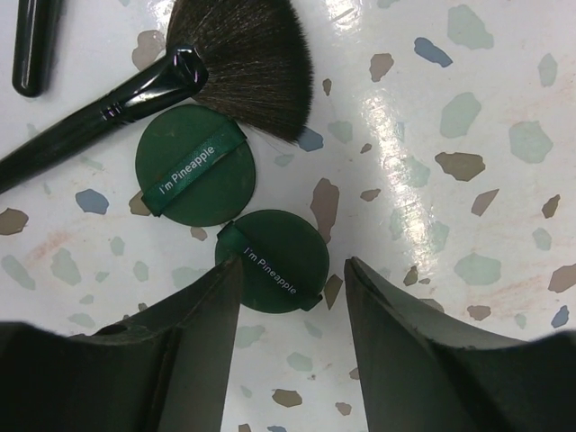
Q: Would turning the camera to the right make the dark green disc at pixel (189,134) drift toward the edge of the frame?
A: yes
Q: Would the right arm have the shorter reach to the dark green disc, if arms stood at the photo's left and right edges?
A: no
